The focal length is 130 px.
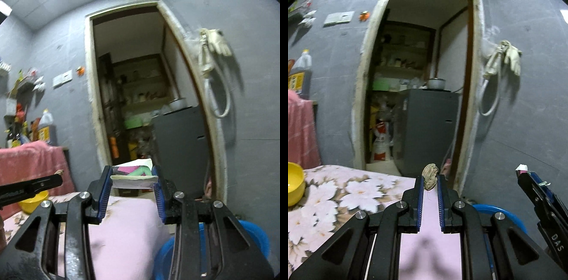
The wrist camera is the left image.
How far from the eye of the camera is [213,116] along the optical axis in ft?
2.343

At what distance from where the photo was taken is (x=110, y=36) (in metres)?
1.316

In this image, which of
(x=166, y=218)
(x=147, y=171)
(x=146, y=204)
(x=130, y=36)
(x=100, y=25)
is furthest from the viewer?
(x=130, y=36)

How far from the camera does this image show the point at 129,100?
203.6 cm

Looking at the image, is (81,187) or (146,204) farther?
(81,187)

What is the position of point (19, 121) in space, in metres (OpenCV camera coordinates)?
(-0.942, -0.140, 0.709)

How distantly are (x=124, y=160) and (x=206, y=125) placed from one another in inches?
40.58

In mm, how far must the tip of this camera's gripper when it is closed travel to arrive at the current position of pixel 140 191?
1620

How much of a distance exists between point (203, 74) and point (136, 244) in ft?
2.504

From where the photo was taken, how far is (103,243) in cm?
18.2

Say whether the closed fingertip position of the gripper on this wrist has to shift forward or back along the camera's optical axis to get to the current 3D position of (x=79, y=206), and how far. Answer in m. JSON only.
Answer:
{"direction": "back", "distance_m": 0.065}

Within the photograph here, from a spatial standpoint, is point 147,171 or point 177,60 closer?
point 147,171

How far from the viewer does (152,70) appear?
199.5 centimetres

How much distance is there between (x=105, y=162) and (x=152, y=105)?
5.008 feet

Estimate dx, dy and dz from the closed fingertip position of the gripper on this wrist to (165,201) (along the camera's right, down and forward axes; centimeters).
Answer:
(2.4, 0.4, -5.5)

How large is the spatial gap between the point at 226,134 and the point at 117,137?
1183 mm

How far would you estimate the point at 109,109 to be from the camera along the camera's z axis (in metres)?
1.591

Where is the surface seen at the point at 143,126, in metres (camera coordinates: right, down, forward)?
(0.055, -0.193, 1.925)

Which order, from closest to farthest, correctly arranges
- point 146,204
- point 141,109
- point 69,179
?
point 146,204 < point 69,179 < point 141,109

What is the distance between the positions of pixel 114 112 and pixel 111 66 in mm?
681

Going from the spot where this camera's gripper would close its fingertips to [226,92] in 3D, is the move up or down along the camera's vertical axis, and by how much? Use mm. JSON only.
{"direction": "up", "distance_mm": 291}

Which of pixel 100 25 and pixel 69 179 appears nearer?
pixel 69 179

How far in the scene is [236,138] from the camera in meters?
0.657

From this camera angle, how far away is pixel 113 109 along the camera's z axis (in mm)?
1594

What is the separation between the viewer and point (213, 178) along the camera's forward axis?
2.617ft

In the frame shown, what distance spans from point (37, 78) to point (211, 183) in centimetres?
163.1

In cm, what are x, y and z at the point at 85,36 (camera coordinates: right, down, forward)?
(-43.0, -85.2, 76.4)
